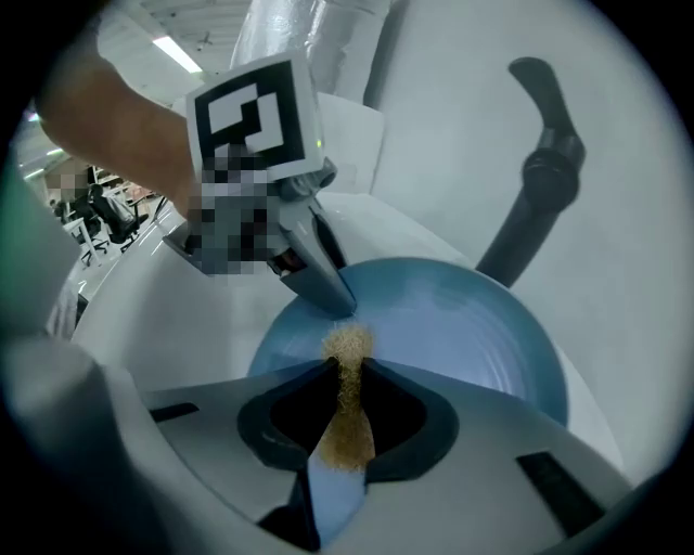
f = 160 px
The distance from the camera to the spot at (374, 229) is 26.4 cm.
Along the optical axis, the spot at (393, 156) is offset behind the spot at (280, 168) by 28.8 cm.
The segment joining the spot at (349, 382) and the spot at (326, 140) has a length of 45.7 cm.
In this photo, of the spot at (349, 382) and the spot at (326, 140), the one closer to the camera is the spot at (349, 382).
